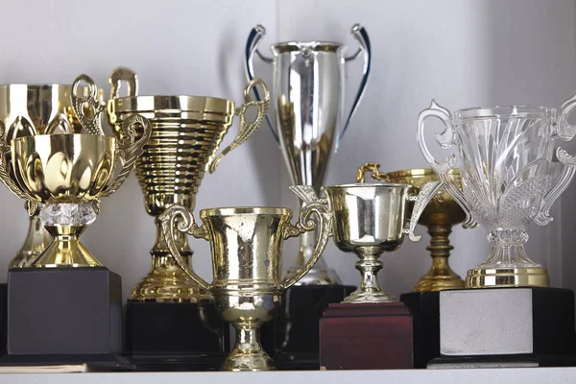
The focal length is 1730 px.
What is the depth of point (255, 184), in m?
2.08
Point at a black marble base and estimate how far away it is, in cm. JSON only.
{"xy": [175, 336], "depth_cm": 188.3}
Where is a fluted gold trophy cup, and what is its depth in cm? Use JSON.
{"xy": [162, 191], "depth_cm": 192.0}
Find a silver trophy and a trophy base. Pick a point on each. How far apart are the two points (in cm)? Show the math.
Silver trophy: at (310, 116), depth ~ 198.3 cm
Trophy base: at (507, 324), depth ~ 170.9 cm
Difference in the image plane ~ 28.9 cm
Depth difference = 198.3 - 170.9 = 27.4 cm
Straight-line distance = sqrt(difference in the image plane**2 + depth difference**2) = sqrt(28.9**2 + 27.4**2) = 39.8 cm
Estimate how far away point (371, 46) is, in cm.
206.8
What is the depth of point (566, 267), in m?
1.96
